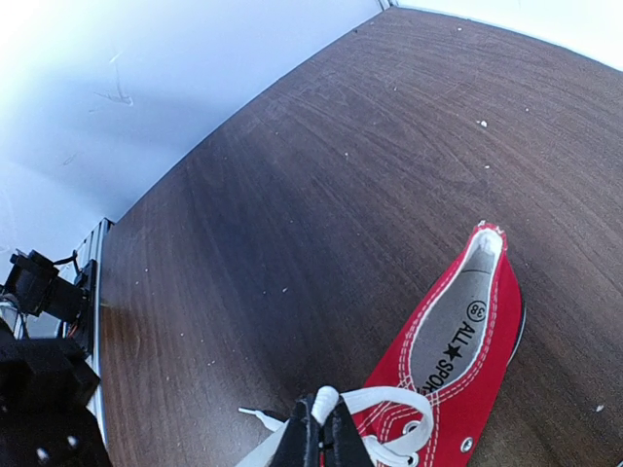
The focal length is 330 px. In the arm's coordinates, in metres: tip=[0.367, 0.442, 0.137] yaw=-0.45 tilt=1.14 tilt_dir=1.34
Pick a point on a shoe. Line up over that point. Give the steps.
Shoe: at (421, 411)
Going straight down, the gripper lands at: (374, 421)
Offset right in the image ≈ 0.023 m
Offset up in the image ≈ 0.001 m
Image right, in the arm's axes = (cos(yaw), sin(yaw)) = (cos(-0.45), sin(-0.45)) = (0.900, -0.435)
Image up, in the arm's axes = (-sin(yaw), cos(yaw)) = (0.435, 0.900)
Move = offset right · image right + offset up · image up = 0.023 · (0.900, -0.435) + 0.001 · (0.435, 0.900) = (0.021, -0.009) m
New position = tip + move = (0.367, 0.442) + (0.021, -0.009) = (0.388, 0.433) m
Length of the move = √(0.021² + (-0.009)²) = 0.023 m
Lined up before the move (within 0.02 m)? 0.023 ≥ 0.02, so no
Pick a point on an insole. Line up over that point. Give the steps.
Insole: at (449, 338)
Going straight down, the gripper lands at: (374, 421)
Offset right in the image ≈ 0.037 m
Offset up in the image ≈ 0.047 m
Image right, in the arm's axes = (cos(yaw), sin(yaw)) = (cos(-0.45), sin(-0.45)) = (0.900, -0.435)
Image up, in the arm's axes = (-sin(yaw), cos(yaw)) = (0.435, 0.900)
Move = offset right · image right + offset up · image up = 0.037 · (0.900, -0.435) + 0.047 · (0.435, 0.900) = (0.054, 0.026) m
New position = tip + move = (0.367, 0.442) + (0.054, 0.026) = (0.421, 0.468) m
Length of the move = √(0.054² + 0.026²) = 0.060 m
Lined up before the move (within 0.02 m)? 0.060 ≥ 0.02, so no
